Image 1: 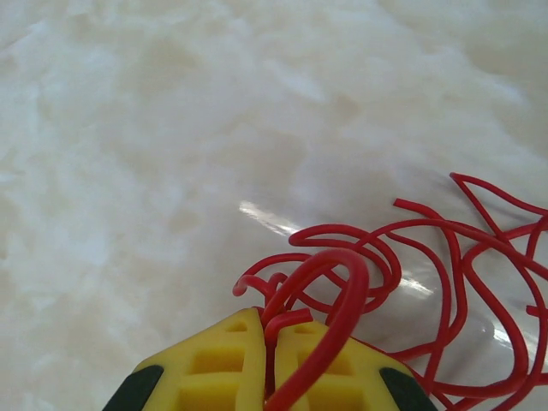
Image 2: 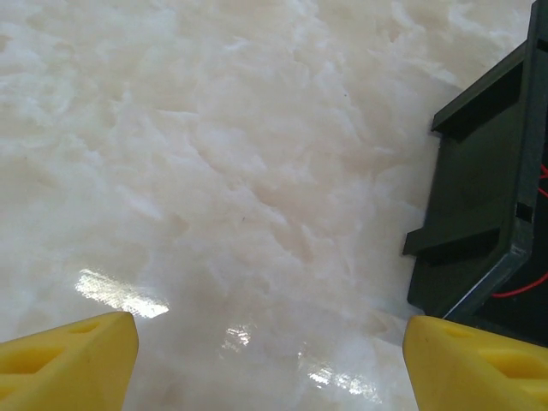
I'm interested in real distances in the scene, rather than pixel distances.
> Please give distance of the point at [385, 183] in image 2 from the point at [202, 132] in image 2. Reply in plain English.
roughly 11.6 cm
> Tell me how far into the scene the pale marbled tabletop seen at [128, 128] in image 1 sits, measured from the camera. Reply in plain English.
Estimated at 15.0 cm.
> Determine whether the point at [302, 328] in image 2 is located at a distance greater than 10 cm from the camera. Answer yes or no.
yes
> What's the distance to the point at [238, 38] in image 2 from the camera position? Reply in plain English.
About 22.1 cm from the camera.
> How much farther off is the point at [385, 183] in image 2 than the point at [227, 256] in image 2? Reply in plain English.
3.2 cm, approximately.
